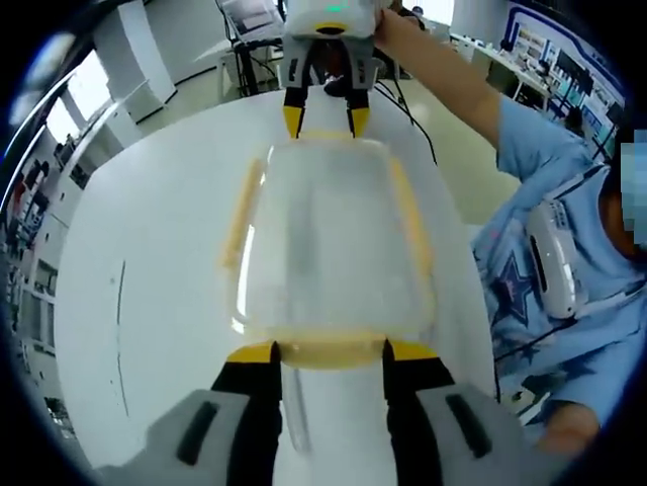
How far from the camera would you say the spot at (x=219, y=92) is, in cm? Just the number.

137.0

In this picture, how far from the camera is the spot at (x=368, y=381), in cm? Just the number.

18.1

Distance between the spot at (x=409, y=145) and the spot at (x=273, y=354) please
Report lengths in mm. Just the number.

354

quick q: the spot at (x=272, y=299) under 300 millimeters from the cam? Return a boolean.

true

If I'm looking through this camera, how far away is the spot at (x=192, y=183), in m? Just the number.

0.308

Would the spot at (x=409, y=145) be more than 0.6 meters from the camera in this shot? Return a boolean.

false

